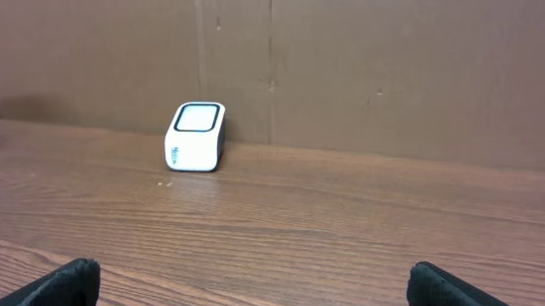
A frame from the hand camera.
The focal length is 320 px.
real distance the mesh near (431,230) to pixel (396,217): no mesh in view
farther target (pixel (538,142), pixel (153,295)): pixel (538,142)
